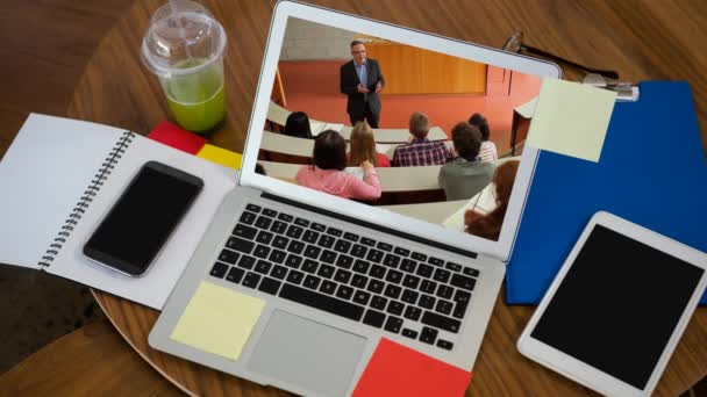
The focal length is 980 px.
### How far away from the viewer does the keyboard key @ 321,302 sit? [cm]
roughly 105.0 cm

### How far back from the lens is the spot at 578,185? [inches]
roughly 44.2 in

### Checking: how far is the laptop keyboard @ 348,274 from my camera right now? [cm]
roughly 106.4 cm

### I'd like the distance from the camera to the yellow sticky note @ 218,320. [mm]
roughly 1040 mm

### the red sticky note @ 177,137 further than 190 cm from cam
no

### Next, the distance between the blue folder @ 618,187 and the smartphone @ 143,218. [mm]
roughly 538 mm

